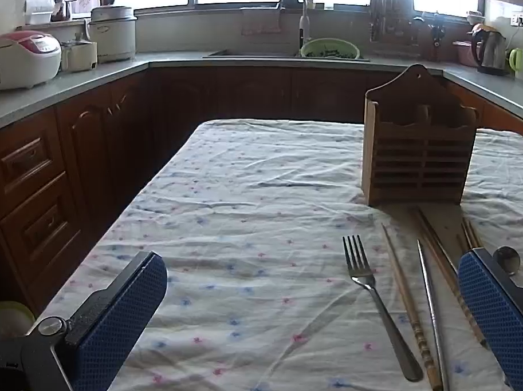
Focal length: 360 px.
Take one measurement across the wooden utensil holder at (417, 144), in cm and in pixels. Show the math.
Physical span ≈ 18.5 cm
Edges: (418, 201), (423, 67)
Span in the image = sqrt((423 - 418)^2 + (201 - 67)^2) = 134 px
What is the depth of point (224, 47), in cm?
203.3
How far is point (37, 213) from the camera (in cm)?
82.2
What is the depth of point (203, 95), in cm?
158.5
